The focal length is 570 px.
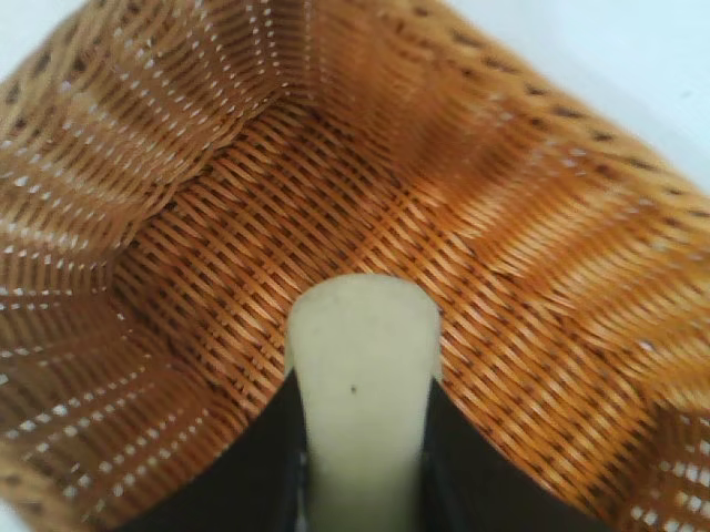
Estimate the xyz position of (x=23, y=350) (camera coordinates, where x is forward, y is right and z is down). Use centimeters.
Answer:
(17.8, -10.3, 3.0)

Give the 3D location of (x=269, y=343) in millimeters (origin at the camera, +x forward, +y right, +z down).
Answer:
(223, -35, 35)

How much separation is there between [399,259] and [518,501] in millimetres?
161

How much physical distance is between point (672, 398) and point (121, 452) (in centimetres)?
19.6

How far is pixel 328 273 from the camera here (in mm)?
227

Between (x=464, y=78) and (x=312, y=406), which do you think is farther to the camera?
(x=464, y=78)

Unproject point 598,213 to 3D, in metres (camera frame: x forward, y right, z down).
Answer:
(0.184, 0.077, -0.013)

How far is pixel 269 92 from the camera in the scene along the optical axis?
23.4cm

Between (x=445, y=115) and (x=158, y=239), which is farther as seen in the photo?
(x=158, y=239)

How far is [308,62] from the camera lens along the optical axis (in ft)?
0.717

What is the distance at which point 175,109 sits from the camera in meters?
0.203

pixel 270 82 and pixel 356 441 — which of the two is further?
pixel 270 82

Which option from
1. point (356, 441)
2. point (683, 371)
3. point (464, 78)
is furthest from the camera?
point (683, 371)

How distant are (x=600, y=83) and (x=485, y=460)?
207 millimetres

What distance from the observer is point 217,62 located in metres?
0.204

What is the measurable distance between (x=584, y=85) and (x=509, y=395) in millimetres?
132

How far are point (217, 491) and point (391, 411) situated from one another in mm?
33

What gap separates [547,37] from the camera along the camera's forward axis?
0.798 ft

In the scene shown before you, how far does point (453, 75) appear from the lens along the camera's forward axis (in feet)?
0.583

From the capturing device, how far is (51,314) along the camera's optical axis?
0.644ft

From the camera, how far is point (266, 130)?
0.236m

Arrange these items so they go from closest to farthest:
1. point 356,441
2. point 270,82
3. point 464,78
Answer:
point 356,441, point 464,78, point 270,82

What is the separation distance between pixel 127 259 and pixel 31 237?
0.148 feet
